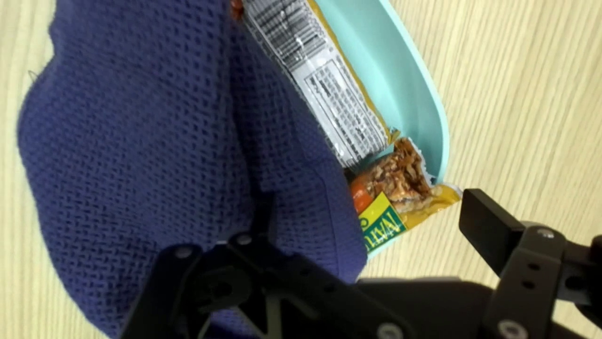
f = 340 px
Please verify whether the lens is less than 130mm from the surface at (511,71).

No

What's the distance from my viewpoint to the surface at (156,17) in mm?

I'd estimate 123mm.

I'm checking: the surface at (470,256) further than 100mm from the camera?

Yes

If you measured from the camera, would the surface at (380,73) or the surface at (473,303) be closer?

Should be the surface at (473,303).

